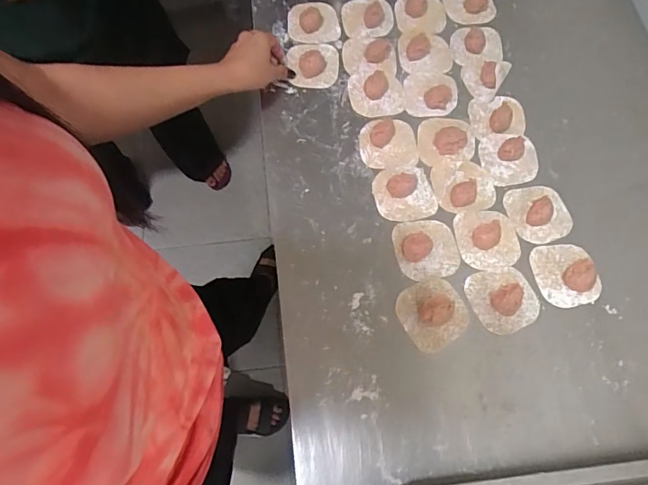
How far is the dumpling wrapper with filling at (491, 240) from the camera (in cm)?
55.7
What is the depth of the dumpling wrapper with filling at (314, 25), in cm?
67.6
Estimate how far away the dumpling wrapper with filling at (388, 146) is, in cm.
60.6
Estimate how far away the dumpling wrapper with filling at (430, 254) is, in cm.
55.1
